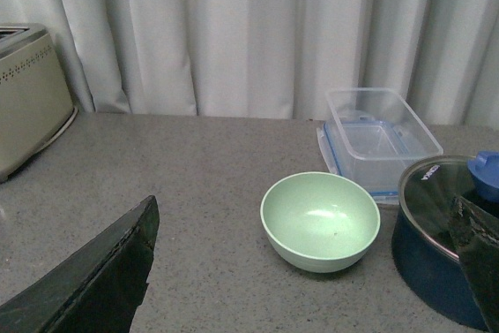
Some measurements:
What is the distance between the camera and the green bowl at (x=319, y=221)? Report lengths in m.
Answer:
0.442 m.
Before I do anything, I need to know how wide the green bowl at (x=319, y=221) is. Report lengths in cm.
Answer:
13.1 cm.
